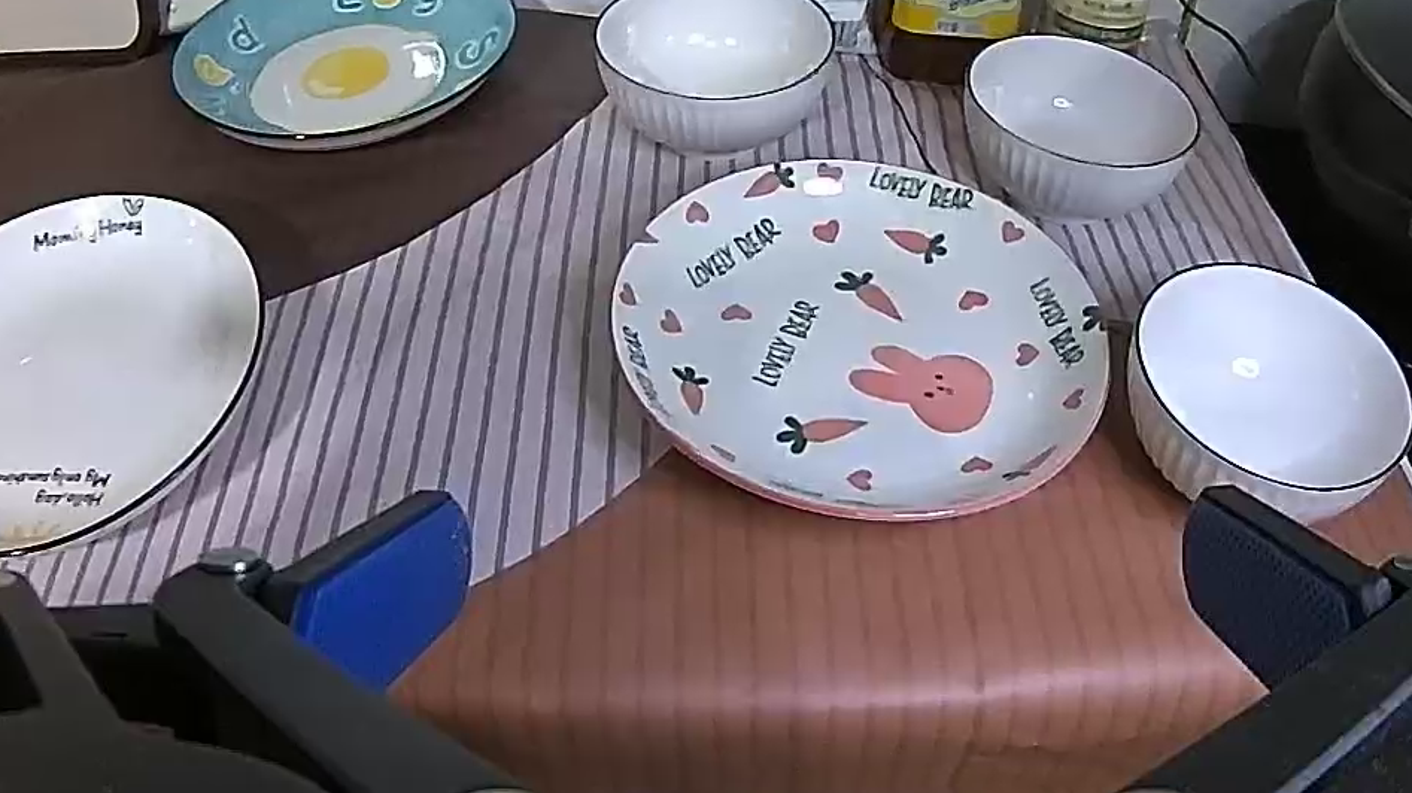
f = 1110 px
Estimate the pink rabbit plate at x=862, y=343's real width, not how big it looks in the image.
approx. 20.0 cm
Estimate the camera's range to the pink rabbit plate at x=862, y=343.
approx. 46.8 cm
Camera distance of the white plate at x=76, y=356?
approx. 41.2 cm
